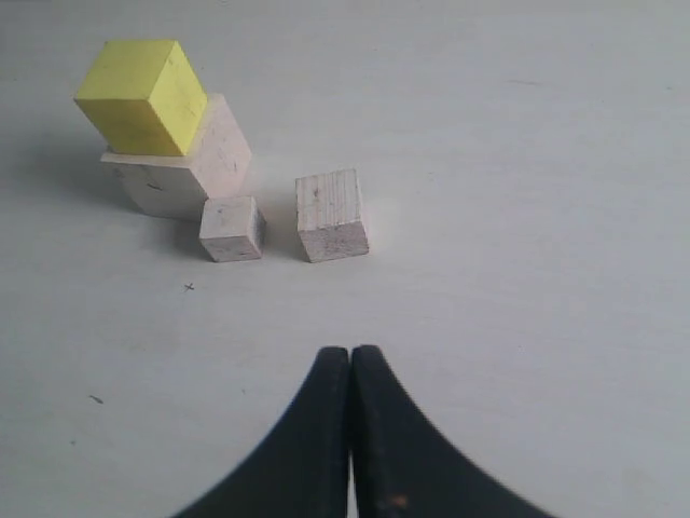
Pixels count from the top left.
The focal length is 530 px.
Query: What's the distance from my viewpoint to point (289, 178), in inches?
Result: 19.0 inches
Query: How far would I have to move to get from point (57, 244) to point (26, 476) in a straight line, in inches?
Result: 7.9 inches
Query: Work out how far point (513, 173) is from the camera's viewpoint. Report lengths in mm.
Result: 438 millimeters
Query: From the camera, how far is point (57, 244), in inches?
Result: 19.4 inches
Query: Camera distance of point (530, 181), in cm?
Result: 43.1 centimeters
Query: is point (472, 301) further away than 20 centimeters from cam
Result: yes
